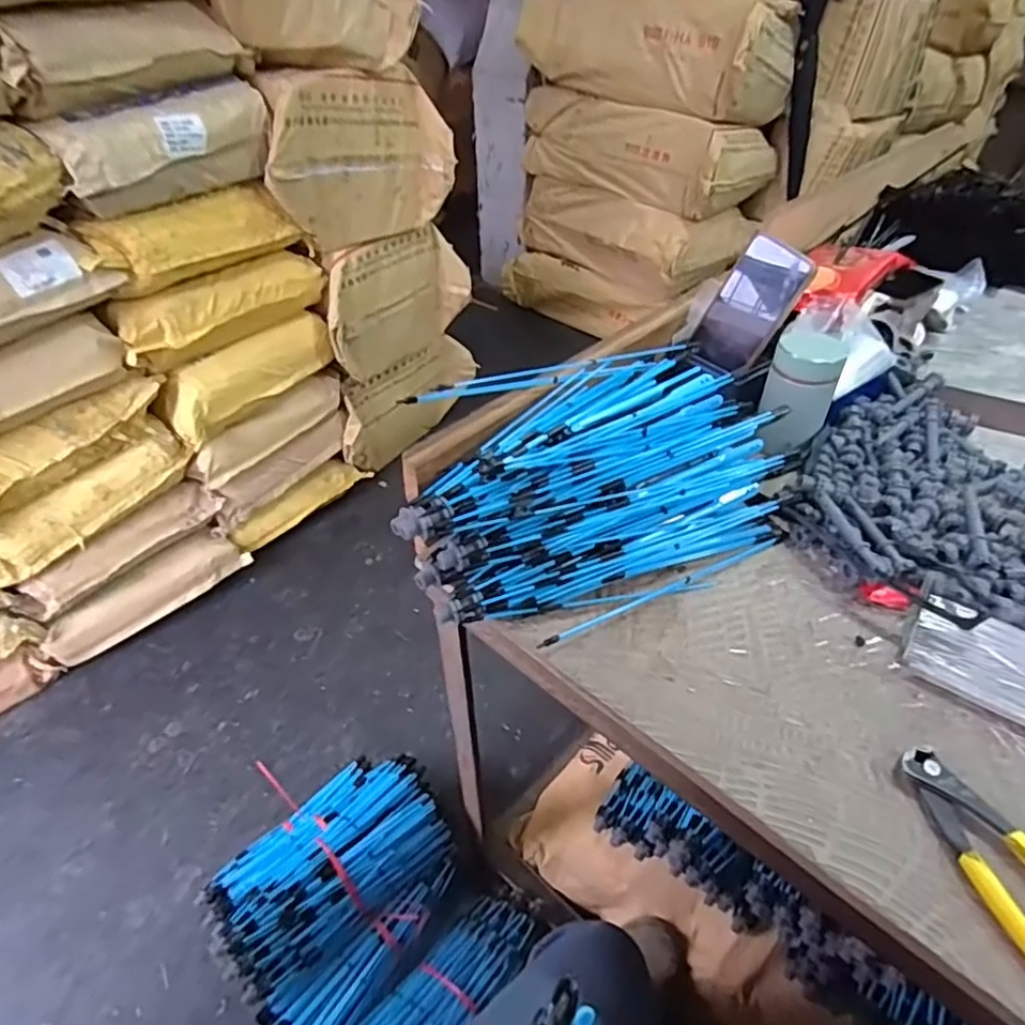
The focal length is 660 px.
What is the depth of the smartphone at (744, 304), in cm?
68.7
